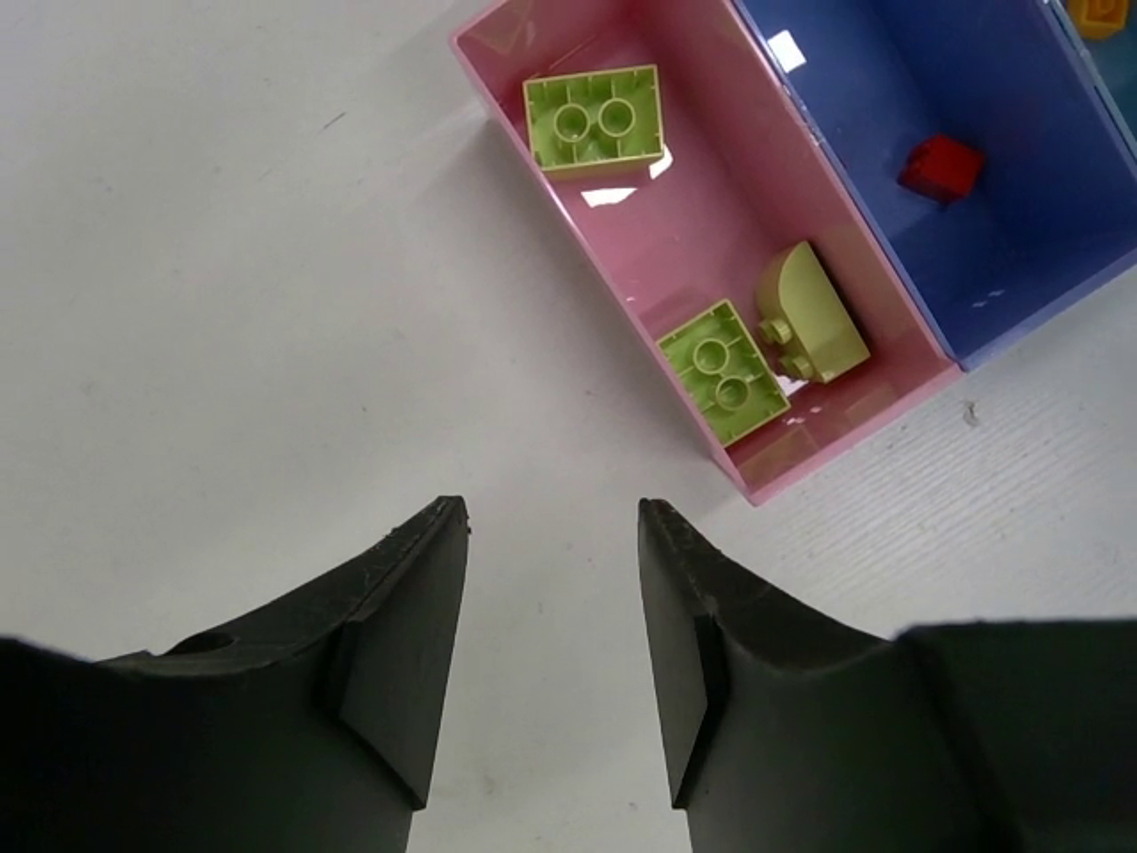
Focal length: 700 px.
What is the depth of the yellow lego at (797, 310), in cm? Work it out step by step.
Real span: about 4.7 cm
Endpoints: (771, 263), (834, 378)
Apparent span = sqrt((834 - 771)^2 + (378 - 263)^2) = 131 px
Distance from the camera = focal length * real span / apparent span = 700 * 4.7 / 131 = 25.1 cm
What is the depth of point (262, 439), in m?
0.287
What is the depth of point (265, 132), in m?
0.272
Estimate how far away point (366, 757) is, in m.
0.083
